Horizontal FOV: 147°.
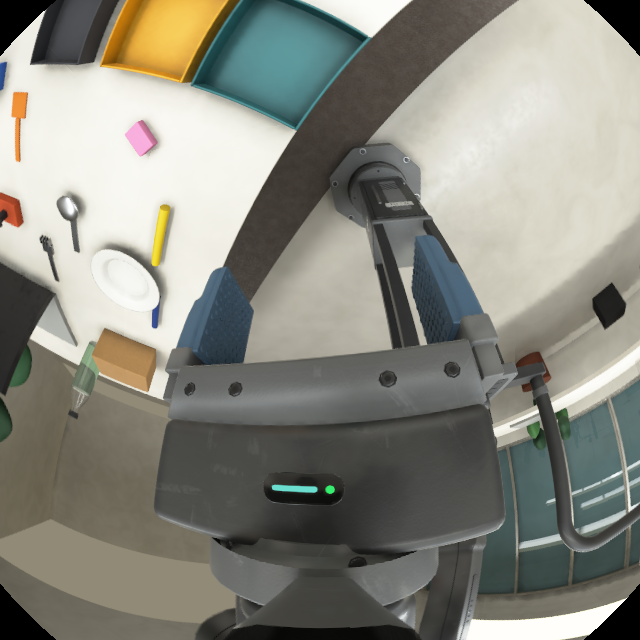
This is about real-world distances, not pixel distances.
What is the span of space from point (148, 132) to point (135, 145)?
0.072ft

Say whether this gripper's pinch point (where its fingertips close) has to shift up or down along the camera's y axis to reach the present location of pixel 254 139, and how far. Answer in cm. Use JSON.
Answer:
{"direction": "up", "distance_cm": 17.2}

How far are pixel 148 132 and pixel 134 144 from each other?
22 mm

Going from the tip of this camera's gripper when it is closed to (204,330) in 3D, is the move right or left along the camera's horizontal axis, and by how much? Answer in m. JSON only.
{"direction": "left", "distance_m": 0.050}

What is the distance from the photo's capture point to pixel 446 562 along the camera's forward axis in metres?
0.179

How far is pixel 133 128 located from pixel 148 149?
1.41 inches

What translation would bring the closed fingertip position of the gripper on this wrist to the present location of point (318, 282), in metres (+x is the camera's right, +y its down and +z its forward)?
(-0.010, -0.188, 1.267)

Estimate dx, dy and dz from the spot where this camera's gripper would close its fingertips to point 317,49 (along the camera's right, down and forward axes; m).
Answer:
(-0.004, -0.230, 0.005)

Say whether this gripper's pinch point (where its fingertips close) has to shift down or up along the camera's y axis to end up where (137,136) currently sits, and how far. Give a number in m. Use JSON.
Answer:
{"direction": "up", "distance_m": 0.187}

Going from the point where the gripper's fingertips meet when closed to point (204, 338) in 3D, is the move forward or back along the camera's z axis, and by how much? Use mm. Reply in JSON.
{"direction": "back", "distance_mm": 33}

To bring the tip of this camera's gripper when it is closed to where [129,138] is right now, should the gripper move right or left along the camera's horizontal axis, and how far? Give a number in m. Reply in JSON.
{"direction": "left", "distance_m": 0.223}

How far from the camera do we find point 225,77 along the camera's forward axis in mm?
151

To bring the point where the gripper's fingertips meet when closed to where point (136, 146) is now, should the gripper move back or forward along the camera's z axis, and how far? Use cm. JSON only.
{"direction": "forward", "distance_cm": 5.5}

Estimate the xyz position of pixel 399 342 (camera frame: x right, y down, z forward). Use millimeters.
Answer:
(176, 50, 534)

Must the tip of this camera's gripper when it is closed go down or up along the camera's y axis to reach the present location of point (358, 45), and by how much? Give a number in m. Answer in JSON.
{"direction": "up", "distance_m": 0.233}

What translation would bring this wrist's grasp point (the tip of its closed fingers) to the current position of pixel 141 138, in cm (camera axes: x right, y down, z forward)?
(-20.6, -18.4, 4.9)

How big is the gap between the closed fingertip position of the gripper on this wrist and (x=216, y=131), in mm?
228

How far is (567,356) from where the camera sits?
6.481 feet

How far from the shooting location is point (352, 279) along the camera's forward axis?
1375 mm

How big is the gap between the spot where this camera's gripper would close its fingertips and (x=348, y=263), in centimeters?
119.6
